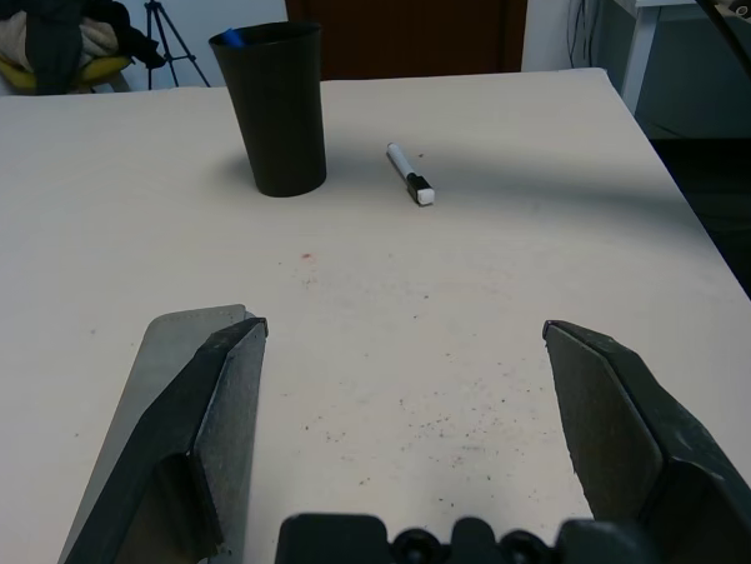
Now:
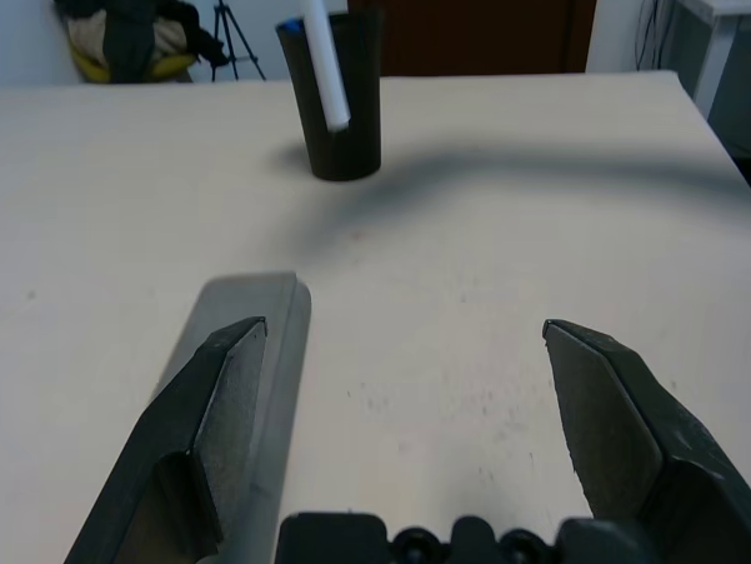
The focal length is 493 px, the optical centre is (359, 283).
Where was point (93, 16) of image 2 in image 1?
[12, 19]
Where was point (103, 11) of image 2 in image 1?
[22, 13]
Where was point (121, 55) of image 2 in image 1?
[47, 59]
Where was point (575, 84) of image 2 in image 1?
[513, 83]
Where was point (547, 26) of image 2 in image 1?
[484, 19]
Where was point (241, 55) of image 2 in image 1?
[178, 54]
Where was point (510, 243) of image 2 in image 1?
[459, 255]
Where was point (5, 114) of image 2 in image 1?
out of view
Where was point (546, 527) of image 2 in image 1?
hidden
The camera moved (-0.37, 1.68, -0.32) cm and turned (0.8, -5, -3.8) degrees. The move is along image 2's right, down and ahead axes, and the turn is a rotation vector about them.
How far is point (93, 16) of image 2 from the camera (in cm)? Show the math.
Same point in image 1: (12, 19)
Lens distortion: small
Without the rotation = (12, 19) rotated by (-0.8, 5, 3.8) degrees = (91, 22)
Parallax in y = 22 - 16 = 6 px, too small to triangulate
Depth by eye ≈ 142.3 cm
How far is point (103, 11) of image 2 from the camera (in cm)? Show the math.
Same point in image 1: (22, 13)
Lens distortion: small
Without the rotation = (22, 13) rotated by (-0.8, 5, 3.8) degrees = (101, 16)
Parallax in y = 16 - 11 = 5 px, too small to triangulate
Depth by eye ≈ 141.3 cm
